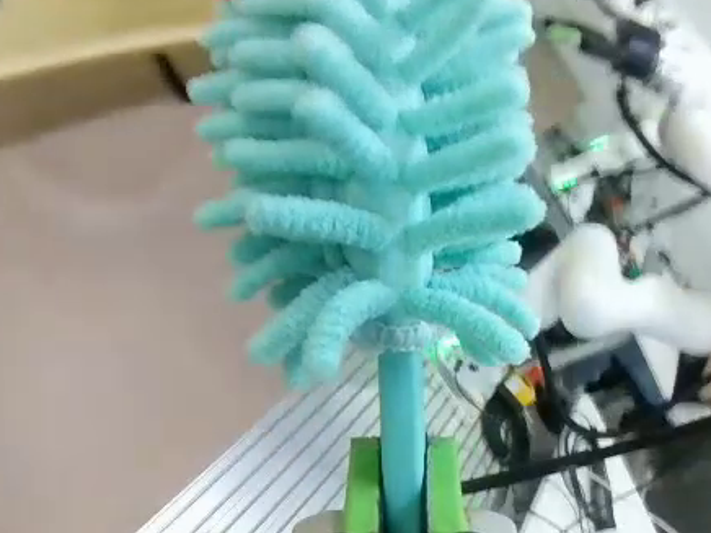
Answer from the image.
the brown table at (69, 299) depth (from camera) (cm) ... 58
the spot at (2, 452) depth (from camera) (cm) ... 46
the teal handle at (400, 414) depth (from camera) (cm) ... 12
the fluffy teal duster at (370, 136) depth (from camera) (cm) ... 11
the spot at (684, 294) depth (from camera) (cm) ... 98
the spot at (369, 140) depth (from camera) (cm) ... 10
